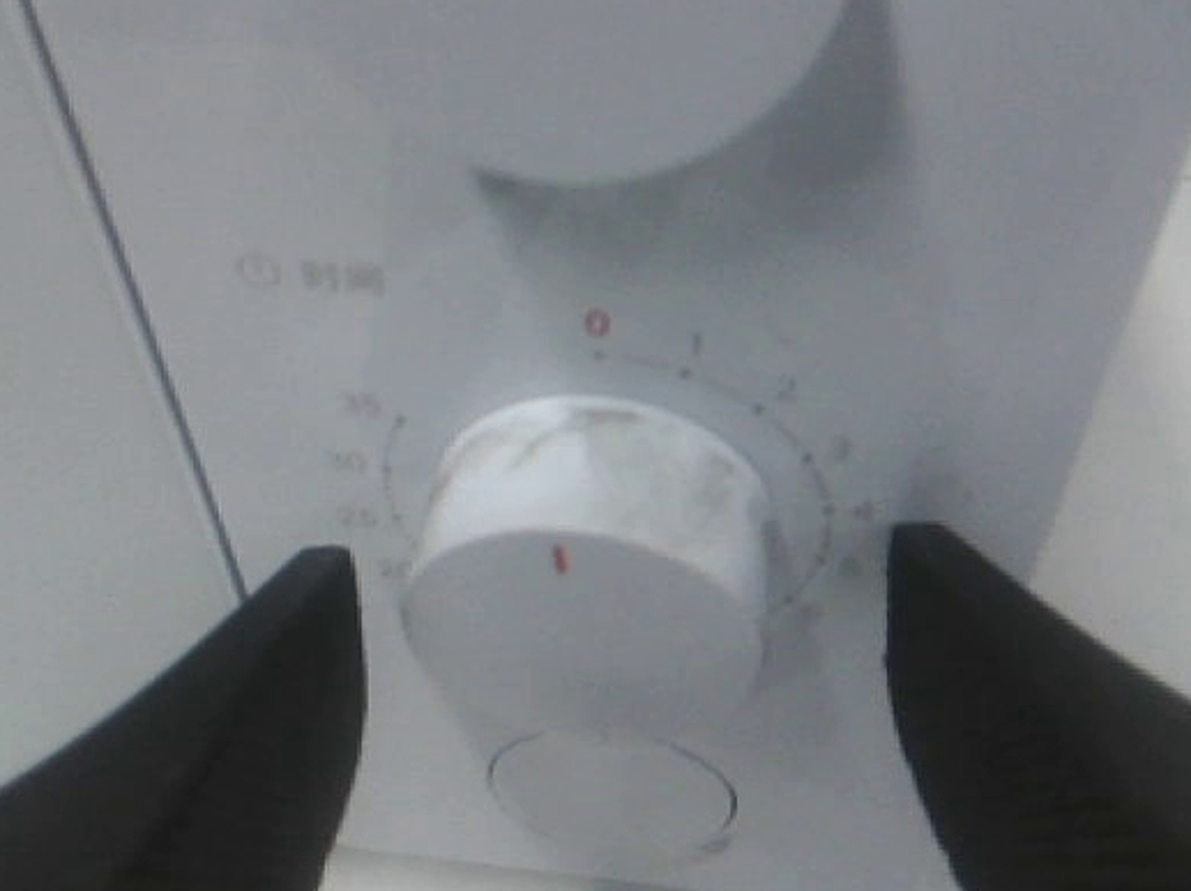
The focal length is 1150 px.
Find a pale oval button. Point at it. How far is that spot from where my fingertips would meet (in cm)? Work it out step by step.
Where the fingertips would meet: at (616, 613), depth ~ 12.0 cm
Pale oval button: at (613, 793), depth ~ 16.0 cm
Forward = object depth - fingertip depth = 16.0 - 12.0 = 4.0 cm
Right of the fingertips ~ 0.0 cm
Down from the fingertips ~ 3.5 cm
Distance = sqrt(forward**2 + right**2 + down**2) = sqrt(4.0**2 + 0.0**2 + 3.5**2) = 5.3 cm
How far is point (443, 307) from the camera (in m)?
0.106
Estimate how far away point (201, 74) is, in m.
0.093
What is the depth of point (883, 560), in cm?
12.3
